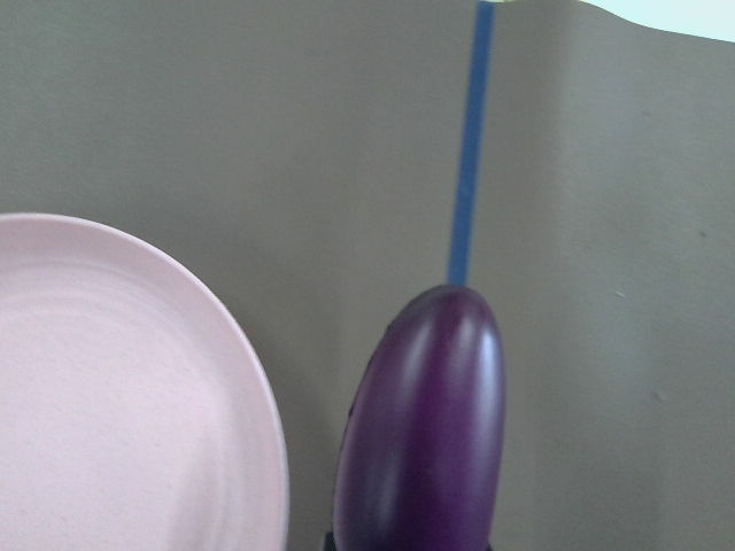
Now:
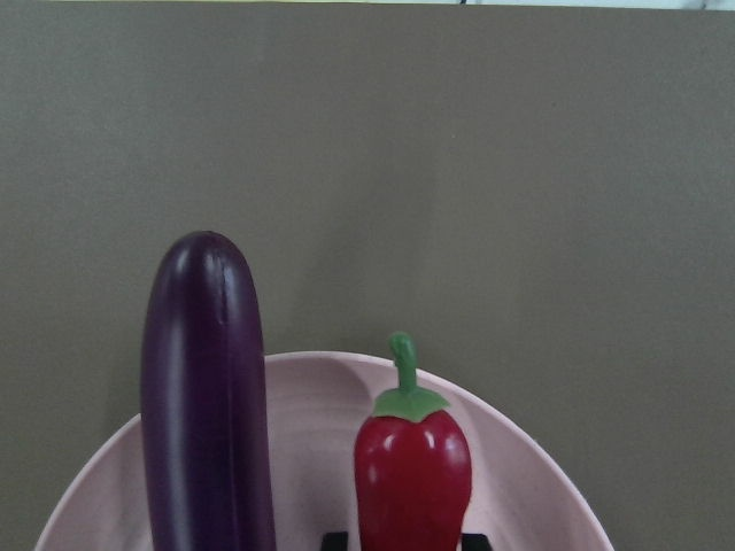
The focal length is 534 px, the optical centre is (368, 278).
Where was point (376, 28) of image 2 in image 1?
out of view
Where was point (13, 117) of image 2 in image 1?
out of view
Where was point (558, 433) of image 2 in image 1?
[241, 301]
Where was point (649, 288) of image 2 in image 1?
[340, 194]
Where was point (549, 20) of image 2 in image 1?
out of view
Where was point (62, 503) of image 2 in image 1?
out of view
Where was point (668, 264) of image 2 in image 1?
[359, 177]
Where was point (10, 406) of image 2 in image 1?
out of view
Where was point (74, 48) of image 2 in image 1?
out of view
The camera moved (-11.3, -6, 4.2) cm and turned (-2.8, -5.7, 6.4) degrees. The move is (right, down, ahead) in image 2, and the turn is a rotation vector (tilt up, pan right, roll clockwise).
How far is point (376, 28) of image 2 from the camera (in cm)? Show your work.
Same point in image 1: out of view, so can't triangulate
Estimated depth ≈ 26.3 cm
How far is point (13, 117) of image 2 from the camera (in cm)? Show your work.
Same point in image 1: out of view, so can't triangulate
Estimated depth ≈ 27.5 cm
